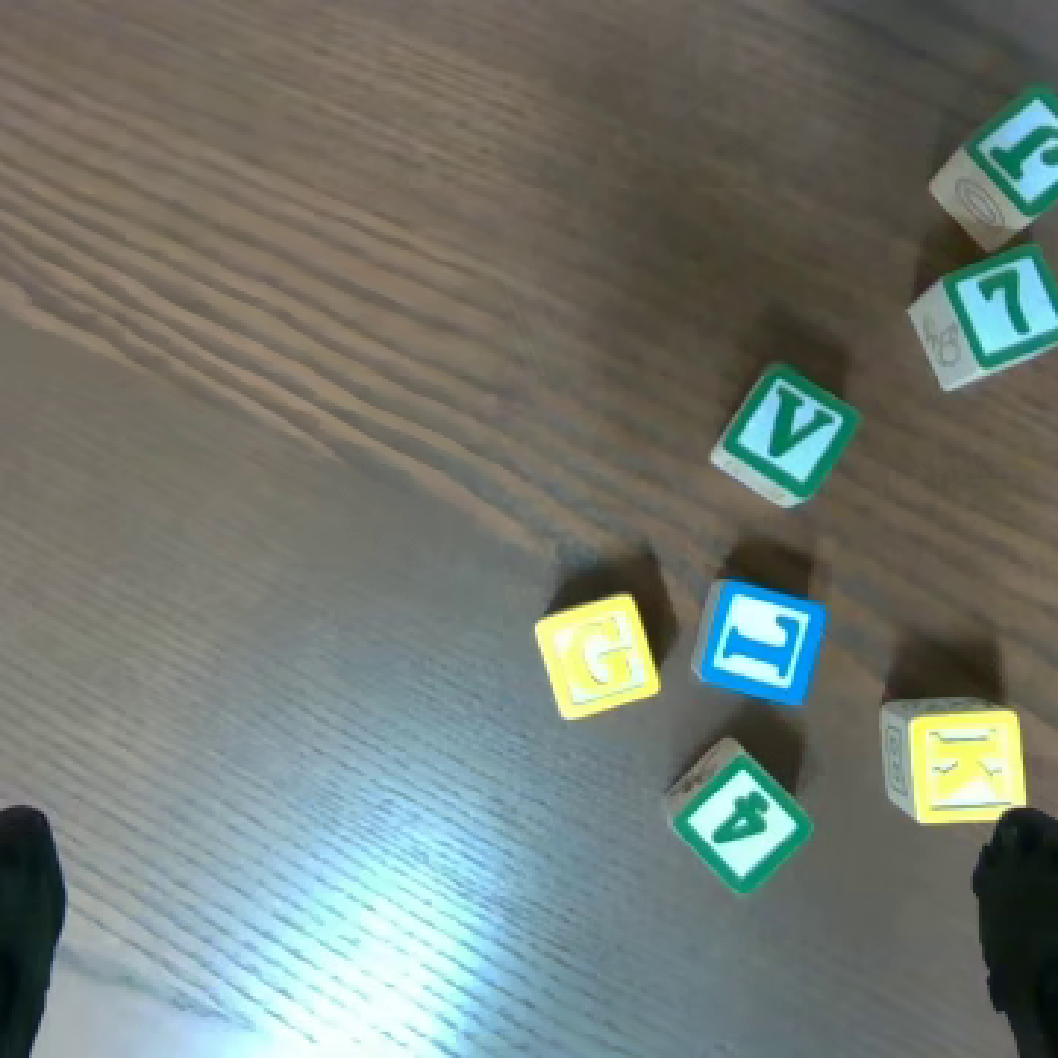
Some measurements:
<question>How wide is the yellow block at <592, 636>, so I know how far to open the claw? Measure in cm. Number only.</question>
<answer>3.0</answer>
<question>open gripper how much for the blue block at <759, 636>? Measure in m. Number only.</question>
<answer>0.032</answer>
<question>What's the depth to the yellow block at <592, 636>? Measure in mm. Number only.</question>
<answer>276</answer>
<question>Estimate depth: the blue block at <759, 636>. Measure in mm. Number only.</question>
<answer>272</answer>
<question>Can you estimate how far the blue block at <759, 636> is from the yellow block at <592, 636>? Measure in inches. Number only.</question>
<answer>1.9</answer>
